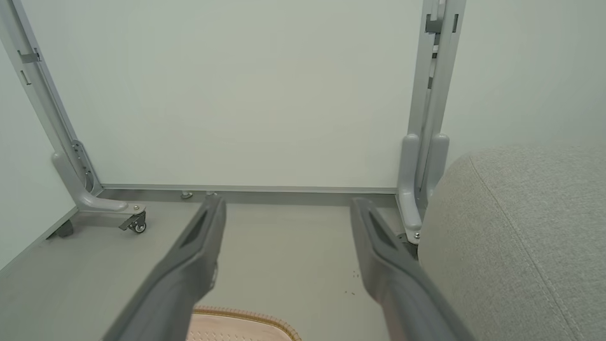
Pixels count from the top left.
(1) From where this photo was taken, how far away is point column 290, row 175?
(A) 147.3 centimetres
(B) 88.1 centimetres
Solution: B
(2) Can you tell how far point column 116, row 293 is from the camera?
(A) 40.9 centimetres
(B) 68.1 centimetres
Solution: B
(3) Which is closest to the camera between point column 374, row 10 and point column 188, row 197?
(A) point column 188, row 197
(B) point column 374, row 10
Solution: B
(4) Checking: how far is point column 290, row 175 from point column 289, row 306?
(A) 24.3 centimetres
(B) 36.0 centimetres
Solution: B
